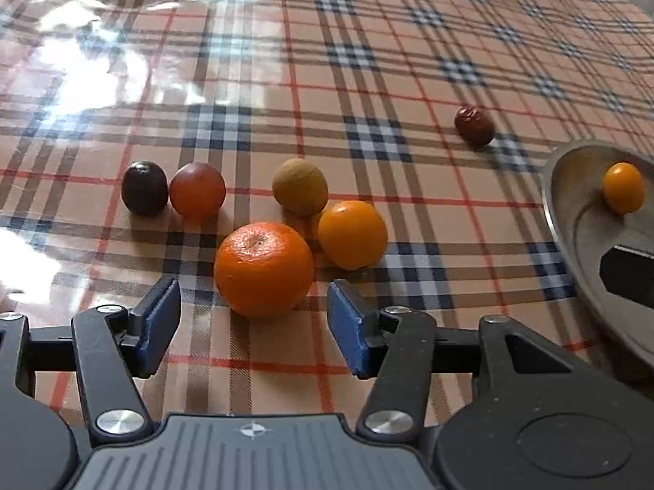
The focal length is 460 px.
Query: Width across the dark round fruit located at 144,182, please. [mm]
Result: 23 mm.
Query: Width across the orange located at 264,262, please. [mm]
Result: 40 mm.
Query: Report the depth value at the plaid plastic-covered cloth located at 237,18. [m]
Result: 0.377 m.
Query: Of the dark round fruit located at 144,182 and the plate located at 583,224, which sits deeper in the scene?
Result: The plate.
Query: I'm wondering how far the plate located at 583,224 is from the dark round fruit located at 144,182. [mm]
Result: 270 mm.
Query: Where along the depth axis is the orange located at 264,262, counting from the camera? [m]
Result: 0.176 m.
